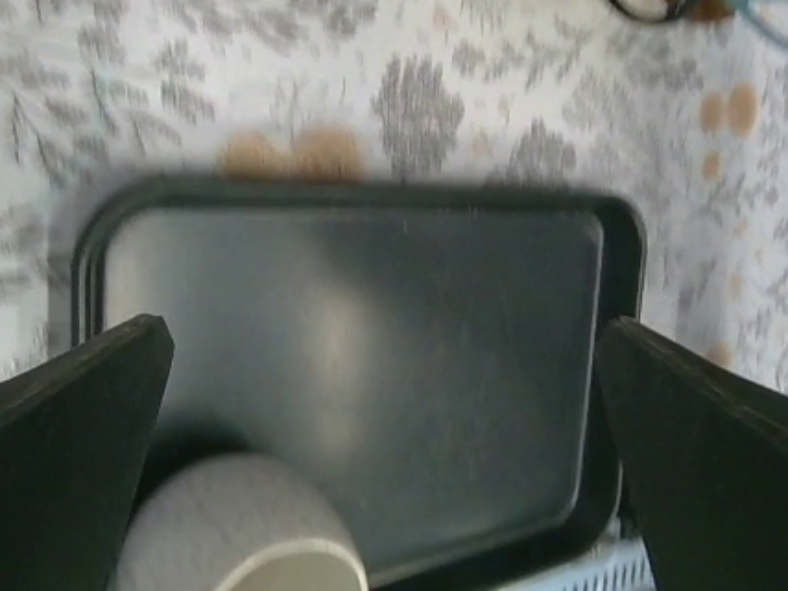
Distance between end-effector fingertips and the cream cup near (238, 575)? 15.7 centimeters
